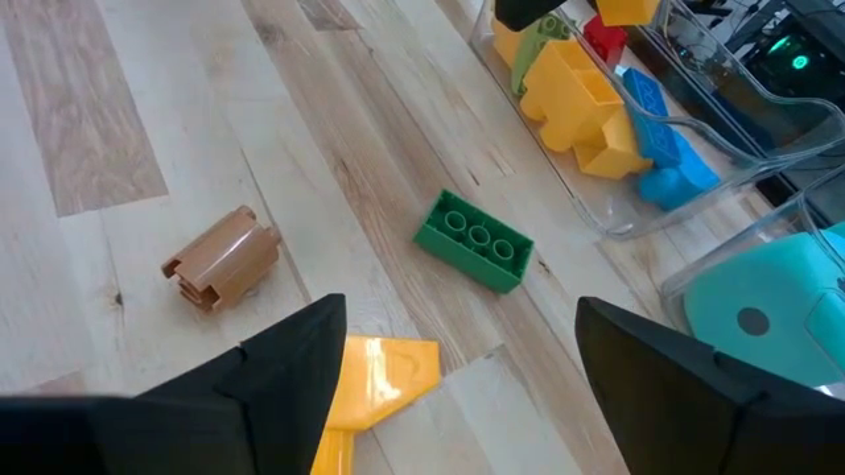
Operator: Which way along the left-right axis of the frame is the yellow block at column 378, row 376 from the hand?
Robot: Left.
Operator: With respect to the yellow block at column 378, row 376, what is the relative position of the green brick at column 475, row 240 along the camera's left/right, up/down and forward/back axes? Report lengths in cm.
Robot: 5.0 cm right, 5.6 cm up, 7.8 cm forward.
